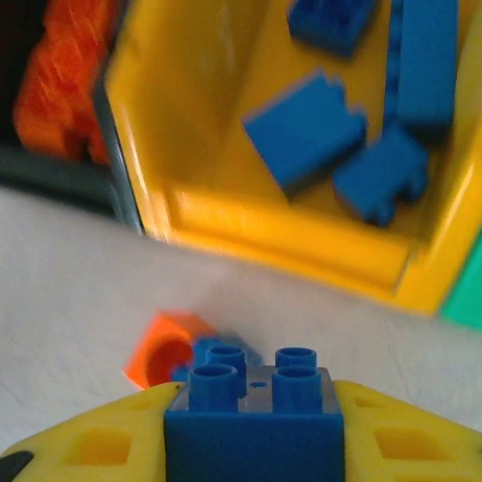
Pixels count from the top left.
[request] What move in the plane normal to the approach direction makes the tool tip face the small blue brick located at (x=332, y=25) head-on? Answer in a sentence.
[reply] Move 0.036 m to the right and 0.083 m up.
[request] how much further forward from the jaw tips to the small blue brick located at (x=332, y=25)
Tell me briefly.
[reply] Something like 0.141 m.
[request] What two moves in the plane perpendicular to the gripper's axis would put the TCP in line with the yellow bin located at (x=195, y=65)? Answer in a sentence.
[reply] Move 0.022 m to the left and 0.068 m up to align with the yellow bin located at (x=195, y=65).
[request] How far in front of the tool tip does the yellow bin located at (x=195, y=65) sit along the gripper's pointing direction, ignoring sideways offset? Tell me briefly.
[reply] 0.101 m.
